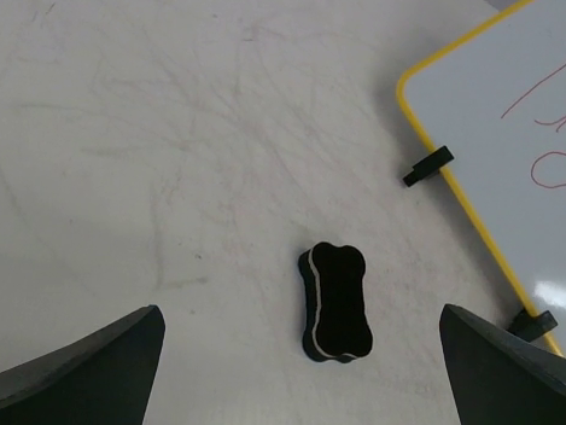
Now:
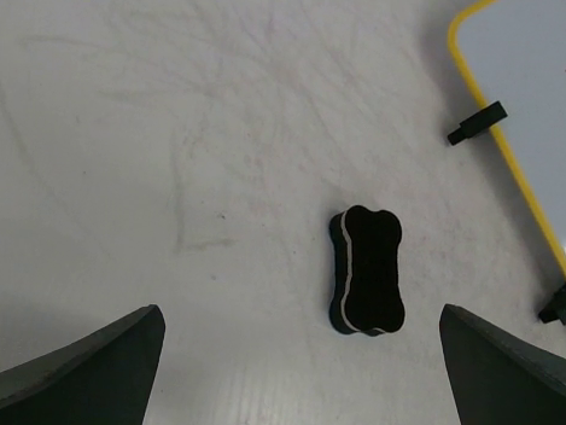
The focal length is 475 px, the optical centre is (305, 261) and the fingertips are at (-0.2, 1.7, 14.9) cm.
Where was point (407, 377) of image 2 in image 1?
[380, 401]
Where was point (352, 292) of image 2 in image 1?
[322, 321]
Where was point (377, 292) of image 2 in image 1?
[345, 321]
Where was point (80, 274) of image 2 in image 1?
[67, 313]
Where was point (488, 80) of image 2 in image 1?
[435, 128]
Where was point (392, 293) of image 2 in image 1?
[360, 322]
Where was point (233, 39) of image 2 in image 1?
[204, 100]
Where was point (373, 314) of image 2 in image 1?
[343, 341]
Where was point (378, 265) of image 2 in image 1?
[345, 295]
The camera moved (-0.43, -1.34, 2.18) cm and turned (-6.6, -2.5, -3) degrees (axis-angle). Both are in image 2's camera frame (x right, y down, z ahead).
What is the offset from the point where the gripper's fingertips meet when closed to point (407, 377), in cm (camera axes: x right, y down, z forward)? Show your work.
Match in image 1: (380, 401)
Lens distortion: small
Corrected for the turn = (380, 401) rotated by (6.6, 2.5, 3) degrees = (393, 348)
Shift in y = 348 - 377 = -29 px
Pixels from centre = 348 - 261 = 87 px
Depth = (focal length * move down - pixels from centre * move ahead) / shift = (475 * (-1.34) - 87 * 2.18) / (-29) = (-636.5 - 189.66) / (-29) = -826.16 / (-29) = 28.5 cm
Right of the camera = (x - centre x) * depth / focal length = (407 - 305) * 28.5 / 475 = 6.1 cm
Down from the camera = (y - centre y) * depth / focal length = (377 - 261) * 28.5 / 475 = 7.0 cm
Offset = (right, down, depth) - fingertips = (6.1, 7.0, 28.5) - (-0.2, 1.7, 14.9) = (6.3, 5.3, 13.6) cm
Between the fingers? no
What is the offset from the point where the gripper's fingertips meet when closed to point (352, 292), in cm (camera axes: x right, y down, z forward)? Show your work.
Match in image 1: (322, 321)
Lens distortion: small
Corrected for the turn = (322, 321) rotated by (6.6, 2.5, 3) degrees = (341, 267)
Shift in y = 267 - 292 = -25 px
Pixels from centre = 267 - 261 = 6 px
Depth = (focal length * move down - pixels from centre * move ahead) / shift = (475 * (-1.34) - 6 * 2.18) / (-25) = (-636.5 - 13.08) / (-25) = -649.58 / (-25) = 26.0 cm
Right of the camera = (x - centre x) * depth / focal length = (352 - 305) * 26.0 / 475 = 2.6 cm
Down from the camera = (y - centre y) * depth / focal length = (292 - 261) * 26.0 / 475 = 1.7 cm
Offset = (right, down, depth) - fingertips = (2.6, 1.7, 26.0) - (-0.2, 1.7, 14.9) = (2.8, 0.0, 11.1) cm
Between the fingers? no
